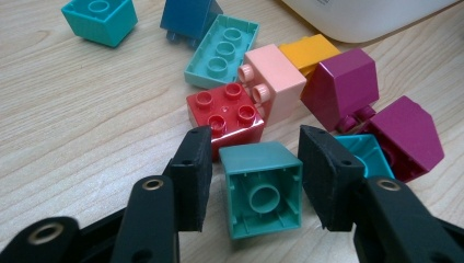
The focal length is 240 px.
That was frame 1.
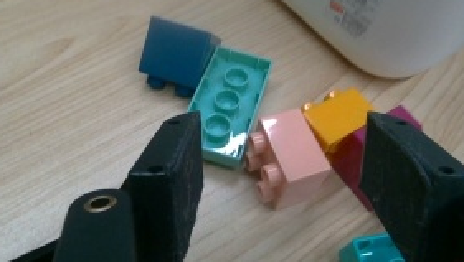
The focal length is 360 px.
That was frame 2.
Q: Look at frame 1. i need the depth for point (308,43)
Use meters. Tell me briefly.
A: 0.136 metres.
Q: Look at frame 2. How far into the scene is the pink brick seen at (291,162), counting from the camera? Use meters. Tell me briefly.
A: 0.142 metres from the camera.
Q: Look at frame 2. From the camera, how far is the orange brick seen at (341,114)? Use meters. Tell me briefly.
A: 0.156 metres, roughly.
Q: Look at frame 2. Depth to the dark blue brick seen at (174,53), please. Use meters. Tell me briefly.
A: 0.178 metres.
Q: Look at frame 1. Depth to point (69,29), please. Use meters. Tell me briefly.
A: Somewhere near 0.175 metres.
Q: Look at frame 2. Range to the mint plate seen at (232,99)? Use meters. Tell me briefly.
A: Close to 0.184 metres.
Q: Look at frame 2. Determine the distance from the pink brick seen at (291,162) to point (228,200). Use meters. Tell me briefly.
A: Just about 0.039 metres.
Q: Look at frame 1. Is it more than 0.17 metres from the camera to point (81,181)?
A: No
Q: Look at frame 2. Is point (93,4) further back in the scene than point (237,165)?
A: Yes
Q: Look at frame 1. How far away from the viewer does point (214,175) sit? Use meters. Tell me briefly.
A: 0.124 metres from the camera.
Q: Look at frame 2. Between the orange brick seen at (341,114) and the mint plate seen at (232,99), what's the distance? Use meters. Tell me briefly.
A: Just about 0.056 metres.
